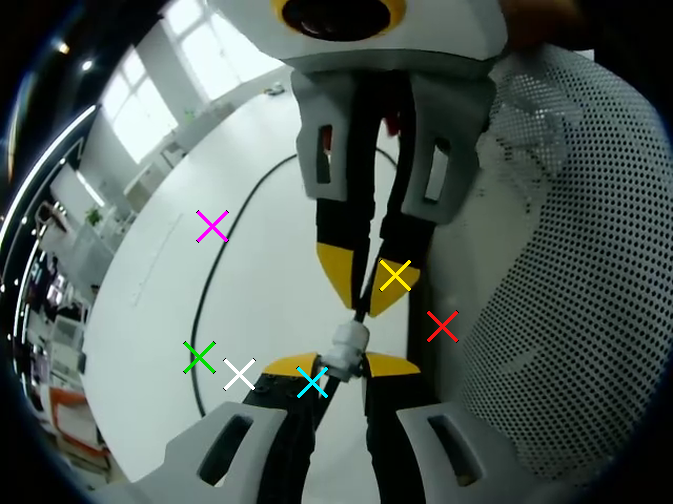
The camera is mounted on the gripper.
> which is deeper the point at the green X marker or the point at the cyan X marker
The point at the green X marker
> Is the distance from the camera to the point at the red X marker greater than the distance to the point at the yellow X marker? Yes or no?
Yes
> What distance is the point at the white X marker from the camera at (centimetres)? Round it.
21 cm
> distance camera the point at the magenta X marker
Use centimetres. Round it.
40 cm
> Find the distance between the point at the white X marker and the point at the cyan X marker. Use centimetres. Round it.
19 cm
